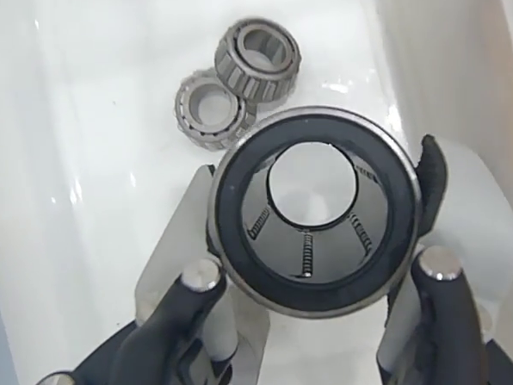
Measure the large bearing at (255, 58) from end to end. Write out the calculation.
True span: about 3.5 cm
Opposite edges: (224, 37), (293, 84)
Span in the image = sqrt((293 - 224)^2 + (84 - 37)^2) = 83 px
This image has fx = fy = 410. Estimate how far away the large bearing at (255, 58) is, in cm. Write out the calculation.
Depth = focal length * true span / span in the image = 410 * 3.5 / 83 = 17.3 cm
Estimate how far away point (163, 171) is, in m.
0.201
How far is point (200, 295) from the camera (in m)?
0.084
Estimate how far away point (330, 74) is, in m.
0.198
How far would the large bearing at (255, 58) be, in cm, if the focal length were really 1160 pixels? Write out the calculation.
Depth = focal length * true span / span in the image = 1160 * 3.5 / 83 = 48.9 cm
